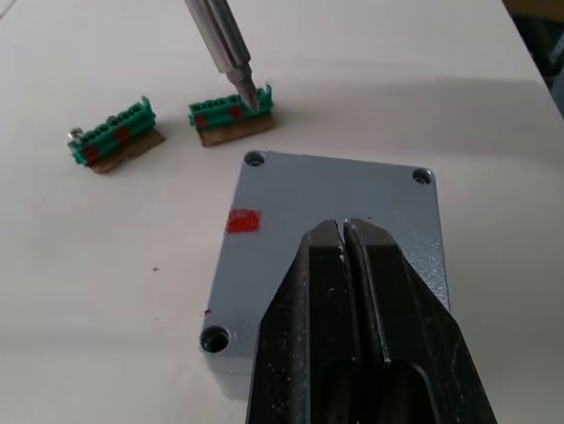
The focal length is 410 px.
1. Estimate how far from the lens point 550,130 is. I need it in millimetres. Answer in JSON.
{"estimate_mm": 248}
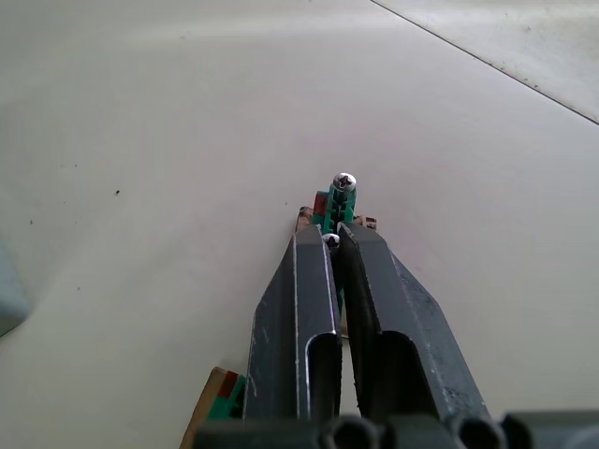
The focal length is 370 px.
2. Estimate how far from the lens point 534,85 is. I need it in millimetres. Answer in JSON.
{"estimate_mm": 143}
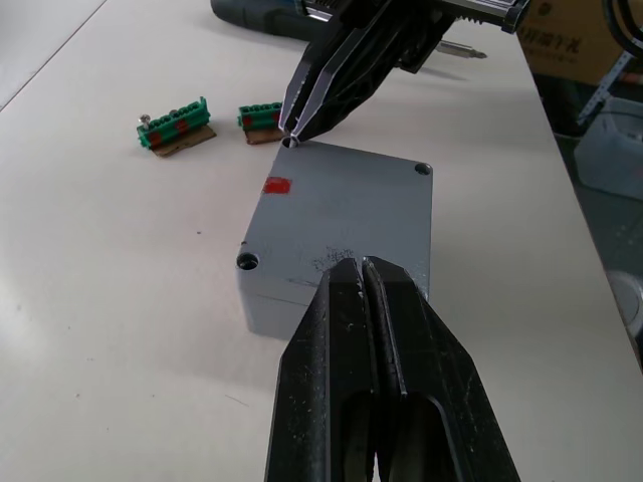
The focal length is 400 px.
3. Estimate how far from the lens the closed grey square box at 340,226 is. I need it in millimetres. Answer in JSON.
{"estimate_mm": 157}
